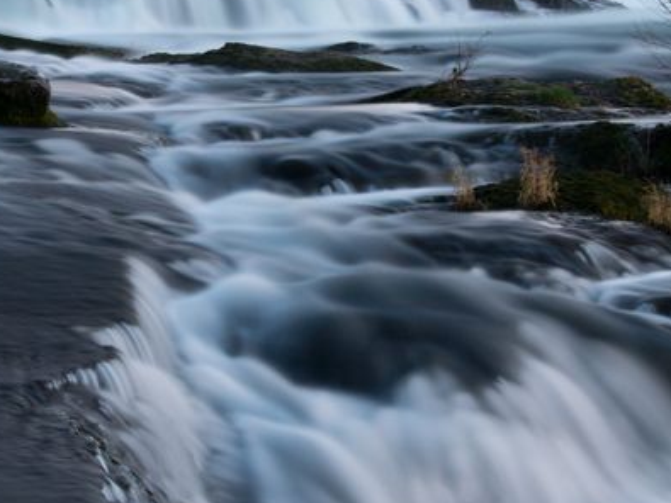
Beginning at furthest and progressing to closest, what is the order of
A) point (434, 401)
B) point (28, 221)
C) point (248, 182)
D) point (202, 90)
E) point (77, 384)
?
point (202, 90) > point (248, 182) > point (28, 221) > point (434, 401) > point (77, 384)

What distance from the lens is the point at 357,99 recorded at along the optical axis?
1541cm

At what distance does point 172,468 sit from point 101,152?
5788 millimetres

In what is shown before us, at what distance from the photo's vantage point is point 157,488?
5.51 m

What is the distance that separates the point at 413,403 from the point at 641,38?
14.7 m

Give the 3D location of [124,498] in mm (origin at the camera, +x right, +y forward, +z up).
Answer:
(-592, 5023, -695)

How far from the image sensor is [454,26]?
28379 mm

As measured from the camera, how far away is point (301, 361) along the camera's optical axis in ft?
24.6

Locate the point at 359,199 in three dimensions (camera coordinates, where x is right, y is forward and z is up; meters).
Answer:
(0.14, 10.93, 0.32)

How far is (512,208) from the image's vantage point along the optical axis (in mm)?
10393

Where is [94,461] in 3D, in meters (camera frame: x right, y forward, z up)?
(-0.71, 5.22, -0.61)

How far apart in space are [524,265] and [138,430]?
11.4ft

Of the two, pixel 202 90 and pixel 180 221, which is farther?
pixel 202 90

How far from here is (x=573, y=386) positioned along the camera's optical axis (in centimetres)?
757

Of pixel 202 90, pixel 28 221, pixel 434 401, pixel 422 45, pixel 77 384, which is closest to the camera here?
pixel 77 384

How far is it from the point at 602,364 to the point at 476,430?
3.42 ft

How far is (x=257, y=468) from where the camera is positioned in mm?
6424

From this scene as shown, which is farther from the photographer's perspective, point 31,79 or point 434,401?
point 31,79

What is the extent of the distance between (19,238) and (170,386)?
197 centimetres

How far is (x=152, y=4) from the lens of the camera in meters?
26.7

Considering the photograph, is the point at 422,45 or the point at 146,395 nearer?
the point at 146,395

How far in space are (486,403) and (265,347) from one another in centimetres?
103

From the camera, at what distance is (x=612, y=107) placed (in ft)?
47.8
